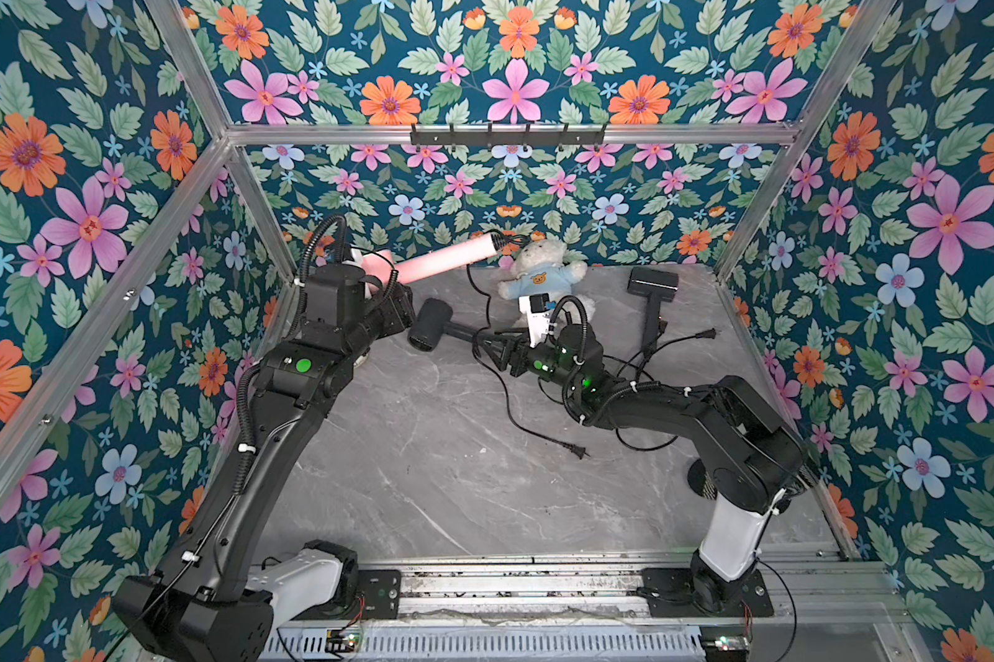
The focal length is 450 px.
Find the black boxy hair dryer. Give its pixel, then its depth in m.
(659, 285), 1.122 m
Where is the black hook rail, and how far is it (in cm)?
(454, 138), 94.1 cm
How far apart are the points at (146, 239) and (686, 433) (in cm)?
84.9
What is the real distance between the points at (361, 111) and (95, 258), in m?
0.527
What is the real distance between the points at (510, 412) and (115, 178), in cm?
79.0
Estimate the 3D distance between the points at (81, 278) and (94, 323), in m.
0.077
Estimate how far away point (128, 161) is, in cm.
72.1
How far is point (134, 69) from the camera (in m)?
0.733
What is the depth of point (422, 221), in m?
1.145
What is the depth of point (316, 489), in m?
0.866
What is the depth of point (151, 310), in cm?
77.9
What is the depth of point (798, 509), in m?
0.836
